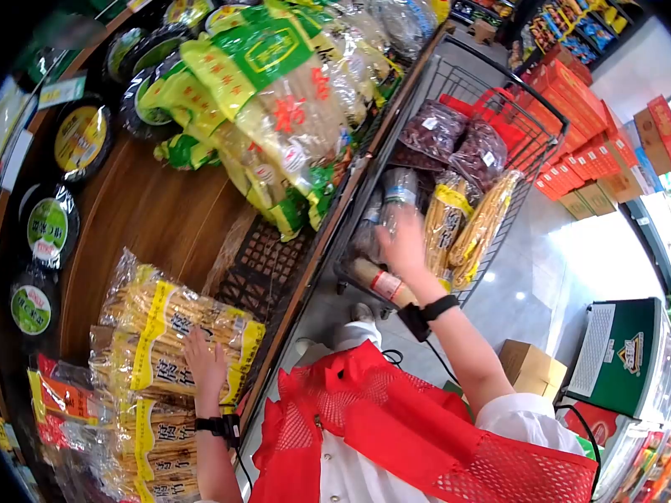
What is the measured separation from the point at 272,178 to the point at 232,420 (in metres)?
0.49

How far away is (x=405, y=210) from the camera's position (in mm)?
453

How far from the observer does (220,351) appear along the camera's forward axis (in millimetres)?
462

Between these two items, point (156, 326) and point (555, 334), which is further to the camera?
point (555, 334)

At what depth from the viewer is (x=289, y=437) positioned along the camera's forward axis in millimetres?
292

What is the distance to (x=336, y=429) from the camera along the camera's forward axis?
11.80 inches

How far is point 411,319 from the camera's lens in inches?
16.23

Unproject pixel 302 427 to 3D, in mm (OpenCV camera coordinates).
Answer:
(-53, 256, 312)

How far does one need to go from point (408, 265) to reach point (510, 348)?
139.3 centimetres

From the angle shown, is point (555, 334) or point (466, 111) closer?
point (466, 111)

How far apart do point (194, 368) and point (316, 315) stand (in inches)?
37.51

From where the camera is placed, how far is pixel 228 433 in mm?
364

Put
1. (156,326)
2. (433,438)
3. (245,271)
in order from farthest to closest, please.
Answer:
(245,271), (156,326), (433,438)

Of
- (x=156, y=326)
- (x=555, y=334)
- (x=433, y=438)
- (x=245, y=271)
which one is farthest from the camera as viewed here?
(x=555, y=334)

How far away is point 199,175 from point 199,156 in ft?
0.64

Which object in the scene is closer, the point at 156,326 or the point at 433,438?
the point at 433,438

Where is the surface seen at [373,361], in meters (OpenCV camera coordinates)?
(0.070, 0.208, 0.457)

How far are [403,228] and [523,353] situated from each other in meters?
1.29

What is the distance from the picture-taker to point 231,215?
68.5 cm

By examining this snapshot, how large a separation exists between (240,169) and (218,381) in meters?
0.44

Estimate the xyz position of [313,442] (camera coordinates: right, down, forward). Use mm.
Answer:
(-34, 253, 275)

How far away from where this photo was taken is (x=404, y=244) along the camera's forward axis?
43.7 cm

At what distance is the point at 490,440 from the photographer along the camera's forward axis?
0.15 metres
